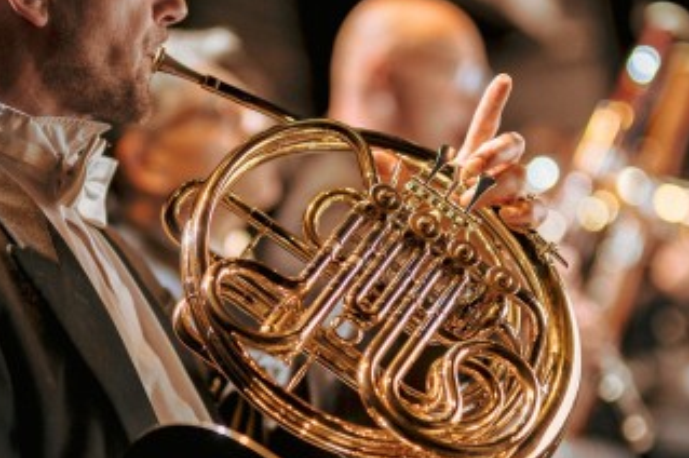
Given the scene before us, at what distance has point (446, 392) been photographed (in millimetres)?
1626

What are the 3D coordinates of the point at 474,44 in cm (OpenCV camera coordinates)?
(35, -49, 328)

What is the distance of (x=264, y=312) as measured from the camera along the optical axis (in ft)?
5.50

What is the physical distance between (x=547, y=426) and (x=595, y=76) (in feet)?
18.6

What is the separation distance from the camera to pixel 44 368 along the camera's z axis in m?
1.39

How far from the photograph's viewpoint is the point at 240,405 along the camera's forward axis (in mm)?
1910

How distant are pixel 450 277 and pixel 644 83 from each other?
241 cm

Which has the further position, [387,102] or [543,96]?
[543,96]

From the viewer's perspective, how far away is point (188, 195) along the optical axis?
170 cm

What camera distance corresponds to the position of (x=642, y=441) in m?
3.85

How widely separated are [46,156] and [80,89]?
0.10 meters

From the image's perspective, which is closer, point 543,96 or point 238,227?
point 238,227

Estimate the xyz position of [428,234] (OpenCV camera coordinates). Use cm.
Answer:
(12, 1, 167)

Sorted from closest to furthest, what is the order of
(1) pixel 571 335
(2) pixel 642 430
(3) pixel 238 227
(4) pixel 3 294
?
(4) pixel 3 294 → (1) pixel 571 335 → (3) pixel 238 227 → (2) pixel 642 430

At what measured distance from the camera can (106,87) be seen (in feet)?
5.39

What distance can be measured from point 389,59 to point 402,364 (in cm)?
153

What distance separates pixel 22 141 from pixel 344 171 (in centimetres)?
113

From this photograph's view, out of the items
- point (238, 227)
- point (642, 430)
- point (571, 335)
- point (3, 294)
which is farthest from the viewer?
point (642, 430)

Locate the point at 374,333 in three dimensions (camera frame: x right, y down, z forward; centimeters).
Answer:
(4, 14, 163)

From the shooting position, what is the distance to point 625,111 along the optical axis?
12.9 feet

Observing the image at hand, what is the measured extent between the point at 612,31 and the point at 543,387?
5.80 meters

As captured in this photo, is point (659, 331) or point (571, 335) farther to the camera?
point (659, 331)

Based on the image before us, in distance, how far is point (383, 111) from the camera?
300 centimetres
